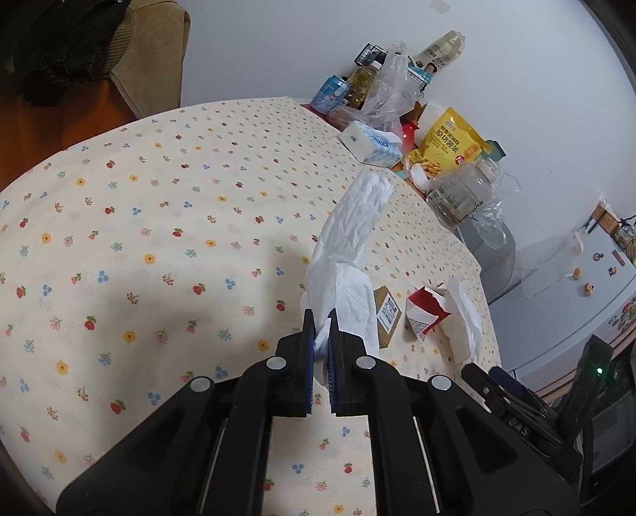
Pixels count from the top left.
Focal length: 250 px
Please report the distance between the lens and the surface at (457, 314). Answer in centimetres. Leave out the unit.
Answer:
23.7
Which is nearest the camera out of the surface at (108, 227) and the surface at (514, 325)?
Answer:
surface at (108, 227)
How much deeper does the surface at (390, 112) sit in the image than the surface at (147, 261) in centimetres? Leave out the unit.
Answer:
43.7
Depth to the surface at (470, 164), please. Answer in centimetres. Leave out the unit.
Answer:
51.8
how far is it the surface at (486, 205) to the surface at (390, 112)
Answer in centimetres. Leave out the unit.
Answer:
37.6
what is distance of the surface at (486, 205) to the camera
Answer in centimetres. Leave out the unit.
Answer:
56.8
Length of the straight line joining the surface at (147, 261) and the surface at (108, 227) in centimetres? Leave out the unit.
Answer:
4.0
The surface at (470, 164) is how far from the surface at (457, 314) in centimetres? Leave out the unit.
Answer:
47.9
